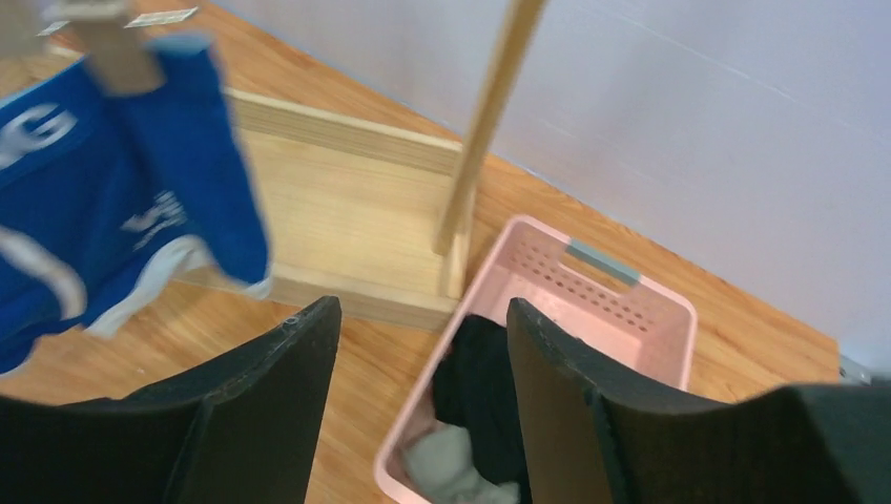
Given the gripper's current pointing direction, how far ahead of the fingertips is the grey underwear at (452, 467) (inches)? approx. 1.0 inches
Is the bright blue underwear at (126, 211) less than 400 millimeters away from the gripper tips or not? yes
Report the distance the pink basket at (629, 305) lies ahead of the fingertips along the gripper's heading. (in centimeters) approx. 18.7 centimeters
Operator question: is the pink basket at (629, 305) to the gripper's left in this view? no
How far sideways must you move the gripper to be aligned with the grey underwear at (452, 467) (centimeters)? 1.5 centimeters to the right
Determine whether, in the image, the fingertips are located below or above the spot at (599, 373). above
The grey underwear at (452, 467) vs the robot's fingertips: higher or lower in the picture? lower
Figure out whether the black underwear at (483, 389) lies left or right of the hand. right
